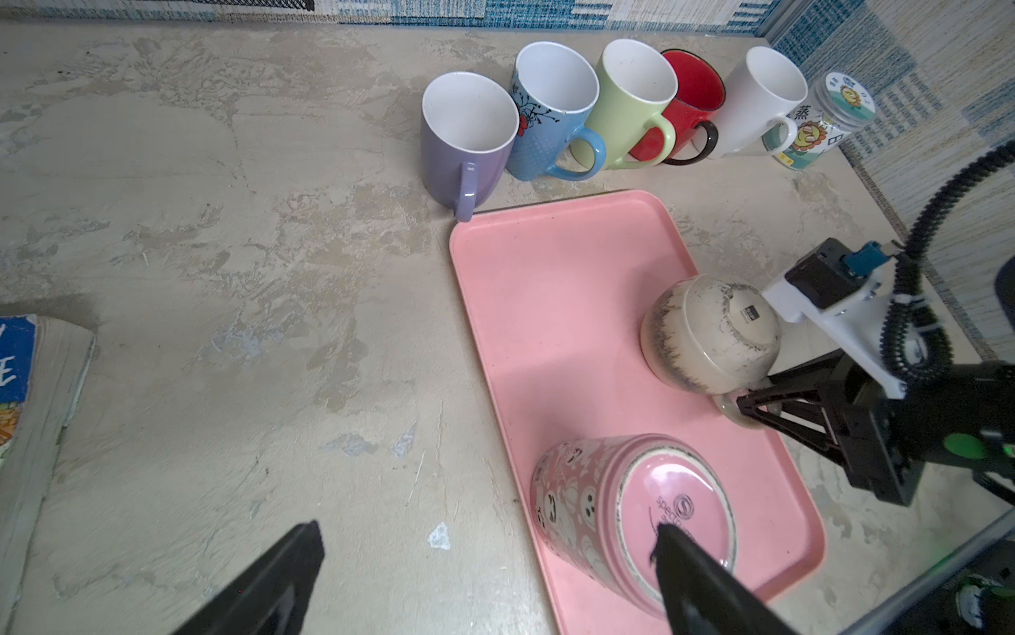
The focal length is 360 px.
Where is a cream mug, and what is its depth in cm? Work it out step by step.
Position in the image: (708, 335)
Edge pixels: (699, 393), (722, 282)
Span in pixels = sqrt((722 - 699)^2 + (393 - 282)^2) = 113 px
Real span: about 9.2 cm
Depth = focal length * real span / span in pixels = 360 * 9.2 / 113 = 29.3 cm
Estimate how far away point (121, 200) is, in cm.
30.8
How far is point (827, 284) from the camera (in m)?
0.226
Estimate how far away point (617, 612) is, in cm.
27.6
